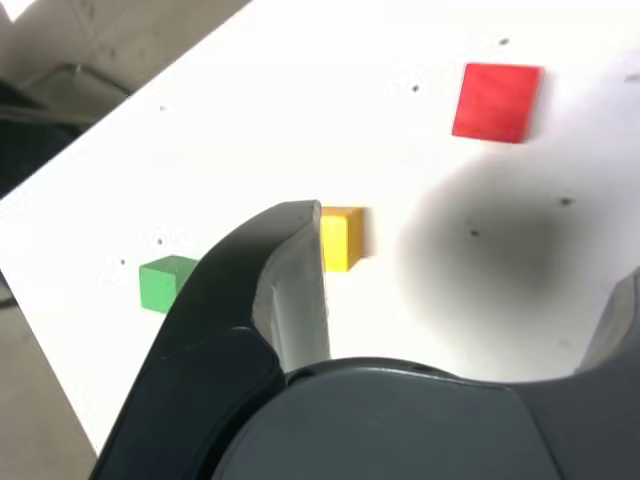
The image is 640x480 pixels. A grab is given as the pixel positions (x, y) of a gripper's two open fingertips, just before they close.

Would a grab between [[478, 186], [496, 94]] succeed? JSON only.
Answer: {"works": false, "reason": "finger_hits_object"}

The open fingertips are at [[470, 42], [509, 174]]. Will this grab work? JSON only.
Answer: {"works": true}

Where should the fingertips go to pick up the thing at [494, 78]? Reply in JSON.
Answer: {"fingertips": [[441, 102], [547, 114]]}

